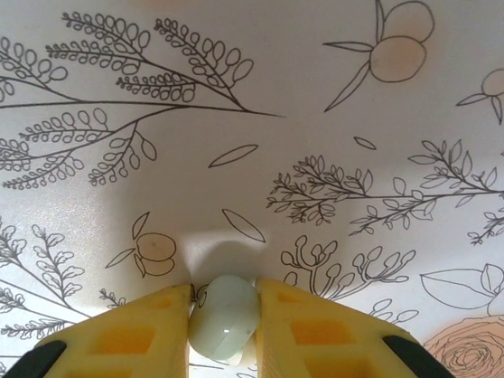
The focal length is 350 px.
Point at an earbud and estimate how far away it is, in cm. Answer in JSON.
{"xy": [223, 314], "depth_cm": 7.9}
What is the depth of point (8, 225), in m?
0.080
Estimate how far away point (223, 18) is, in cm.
6.3
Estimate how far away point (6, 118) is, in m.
0.069
